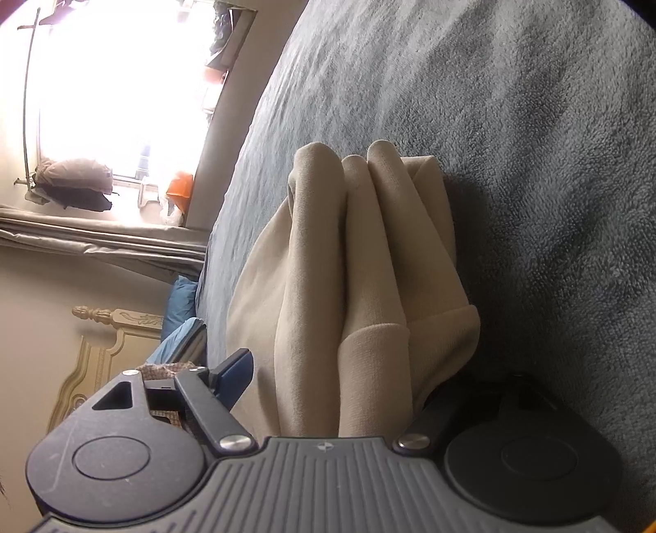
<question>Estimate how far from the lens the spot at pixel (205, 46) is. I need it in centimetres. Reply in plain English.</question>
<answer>Somewhere near 142.1 cm.</answer>
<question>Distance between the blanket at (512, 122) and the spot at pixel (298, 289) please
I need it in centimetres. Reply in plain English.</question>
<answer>approx 10.1 cm</answer>
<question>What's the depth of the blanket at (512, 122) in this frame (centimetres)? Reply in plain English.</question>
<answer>The camera is 8.9 cm from the blanket at (512, 122).</answer>
